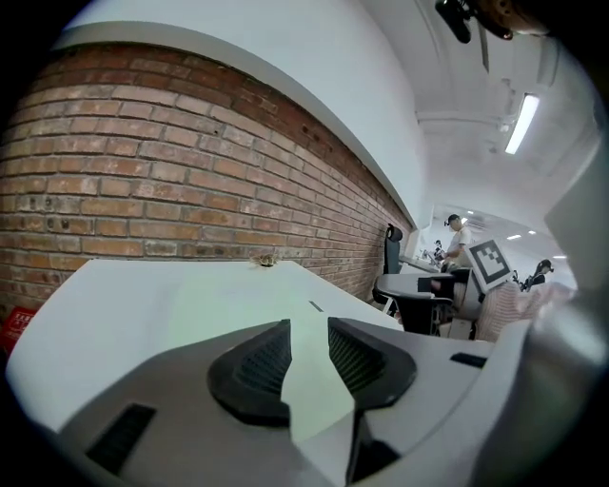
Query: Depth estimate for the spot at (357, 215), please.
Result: Approx. 1022 millimetres.
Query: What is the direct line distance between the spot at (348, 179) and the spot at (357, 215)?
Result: Approx. 286 millimetres.
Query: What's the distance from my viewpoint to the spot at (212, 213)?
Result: Approx. 425 millimetres.
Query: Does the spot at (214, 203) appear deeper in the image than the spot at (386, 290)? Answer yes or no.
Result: Yes.
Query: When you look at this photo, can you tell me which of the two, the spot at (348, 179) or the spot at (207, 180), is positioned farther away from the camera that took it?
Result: The spot at (348, 179).
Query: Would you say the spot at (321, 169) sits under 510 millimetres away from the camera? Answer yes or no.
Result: No.
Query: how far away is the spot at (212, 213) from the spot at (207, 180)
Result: Approx. 110 millimetres.
